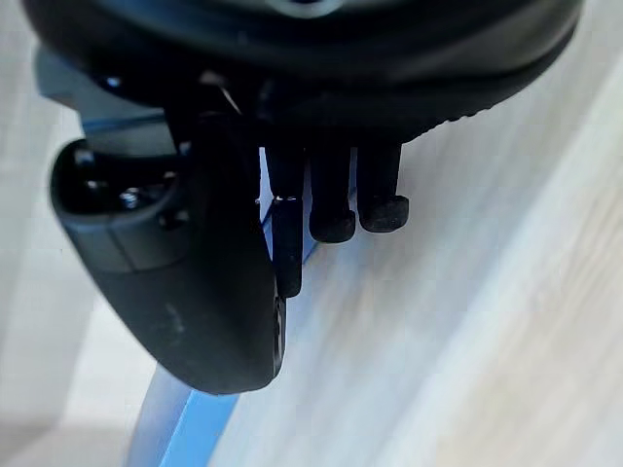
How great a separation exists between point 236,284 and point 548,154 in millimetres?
113

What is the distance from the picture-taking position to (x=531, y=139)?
0.104m

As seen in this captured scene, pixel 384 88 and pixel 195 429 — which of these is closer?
pixel 384 88

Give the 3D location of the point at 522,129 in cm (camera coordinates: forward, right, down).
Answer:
(10.4, 7.3, -3.8)

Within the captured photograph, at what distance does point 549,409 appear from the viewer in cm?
10.8

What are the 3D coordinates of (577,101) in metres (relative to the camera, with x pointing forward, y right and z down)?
(0.098, 0.089, -0.046)

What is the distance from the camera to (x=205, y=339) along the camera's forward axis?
0.064 meters

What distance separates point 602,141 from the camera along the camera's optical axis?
97 mm

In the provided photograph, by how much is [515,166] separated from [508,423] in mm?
99

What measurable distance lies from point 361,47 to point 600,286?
0.385 ft

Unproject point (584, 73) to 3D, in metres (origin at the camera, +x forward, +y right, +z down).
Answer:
(0.097, 0.090, -0.055)

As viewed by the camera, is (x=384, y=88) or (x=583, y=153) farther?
(x=583, y=153)

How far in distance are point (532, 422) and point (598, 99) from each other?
0.388 ft

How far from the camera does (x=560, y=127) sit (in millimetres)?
101

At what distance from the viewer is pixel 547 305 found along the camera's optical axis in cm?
10.6

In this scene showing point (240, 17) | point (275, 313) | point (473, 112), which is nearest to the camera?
point (240, 17)

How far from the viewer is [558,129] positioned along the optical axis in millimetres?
101

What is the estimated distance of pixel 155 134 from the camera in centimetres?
4.7

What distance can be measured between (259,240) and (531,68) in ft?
0.210

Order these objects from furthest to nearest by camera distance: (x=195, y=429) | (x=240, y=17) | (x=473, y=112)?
(x=195, y=429) → (x=473, y=112) → (x=240, y=17)

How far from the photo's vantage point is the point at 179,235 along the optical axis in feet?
0.164

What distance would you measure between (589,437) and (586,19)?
5.81 inches
